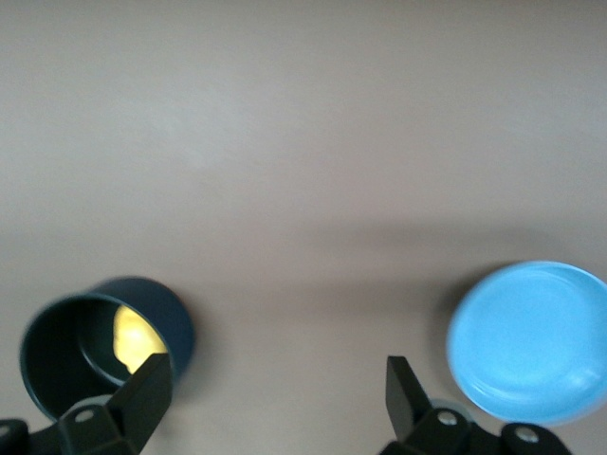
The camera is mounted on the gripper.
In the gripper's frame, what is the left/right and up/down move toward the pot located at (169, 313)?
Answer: Move 0.144 metres to the left and 0.067 metres down.
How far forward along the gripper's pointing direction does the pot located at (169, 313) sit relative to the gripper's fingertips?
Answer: Roughly 0.253 metres ahead of the tips.
